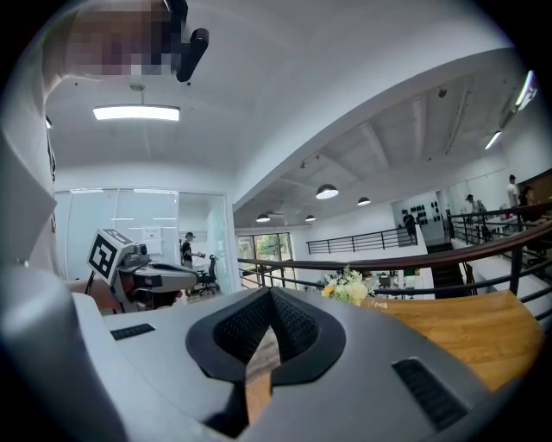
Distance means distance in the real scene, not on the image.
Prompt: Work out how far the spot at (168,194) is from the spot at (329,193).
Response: about 3.29 metres

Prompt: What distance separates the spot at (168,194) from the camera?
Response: about 1.88 metres

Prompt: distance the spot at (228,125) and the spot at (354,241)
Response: about 7.34 metres

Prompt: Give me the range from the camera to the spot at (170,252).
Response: about 1.77 metres

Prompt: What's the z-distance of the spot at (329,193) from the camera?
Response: about 2.91 metres

